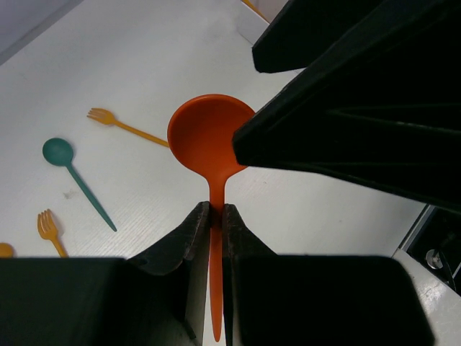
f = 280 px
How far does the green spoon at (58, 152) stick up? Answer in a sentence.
It's 1.8 cm tall.
